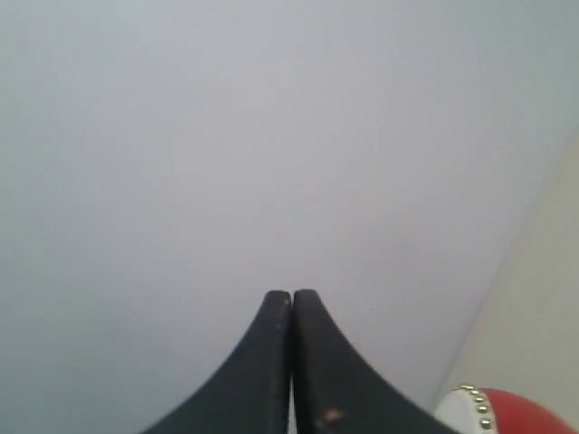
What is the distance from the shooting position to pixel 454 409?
0.393 metres

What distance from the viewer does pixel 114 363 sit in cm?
64.6

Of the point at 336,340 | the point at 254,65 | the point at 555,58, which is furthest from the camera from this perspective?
the point at 555,58

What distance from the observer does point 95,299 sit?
0.619 meters

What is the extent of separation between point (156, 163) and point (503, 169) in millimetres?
474

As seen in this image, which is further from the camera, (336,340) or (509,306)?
(509,306)

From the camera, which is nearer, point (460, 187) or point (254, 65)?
point (254, 65)

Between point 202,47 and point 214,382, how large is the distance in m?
0.517

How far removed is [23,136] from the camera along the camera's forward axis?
56.7cm

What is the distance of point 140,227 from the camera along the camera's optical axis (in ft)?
1.945

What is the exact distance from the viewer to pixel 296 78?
54.6 cm

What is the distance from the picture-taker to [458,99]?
61.3 cm

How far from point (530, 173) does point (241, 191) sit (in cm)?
40.2

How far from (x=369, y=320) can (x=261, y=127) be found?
35.7 cm

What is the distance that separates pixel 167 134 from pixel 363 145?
0.271 m

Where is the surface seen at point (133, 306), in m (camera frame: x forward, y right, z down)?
(0.623, -0.215, 0.150)

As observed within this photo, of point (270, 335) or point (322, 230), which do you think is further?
point (322, 230)

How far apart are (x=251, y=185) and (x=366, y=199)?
0.184 metres

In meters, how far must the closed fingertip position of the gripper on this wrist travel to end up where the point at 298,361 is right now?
0.026

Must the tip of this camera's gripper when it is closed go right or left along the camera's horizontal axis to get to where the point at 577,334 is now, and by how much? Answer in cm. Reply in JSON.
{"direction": "right", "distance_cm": 28.0}

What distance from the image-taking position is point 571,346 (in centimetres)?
44.0

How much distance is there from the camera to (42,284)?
614 millimetres

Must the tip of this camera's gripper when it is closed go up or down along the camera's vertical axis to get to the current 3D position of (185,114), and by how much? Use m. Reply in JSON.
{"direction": "up", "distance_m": 0.139}

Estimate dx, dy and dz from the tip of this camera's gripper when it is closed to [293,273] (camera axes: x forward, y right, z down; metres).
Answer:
(0.578, 0.007, 0.083)

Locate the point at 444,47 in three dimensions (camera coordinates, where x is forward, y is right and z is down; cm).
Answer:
(59.9, 20.9, -20.2)

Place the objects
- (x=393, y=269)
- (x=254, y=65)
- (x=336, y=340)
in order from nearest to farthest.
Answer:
(x=336, y=340)
(x=254, y=65)
(x=393, y=269)

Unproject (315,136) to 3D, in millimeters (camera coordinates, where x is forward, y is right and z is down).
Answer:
(644, 39, -91)
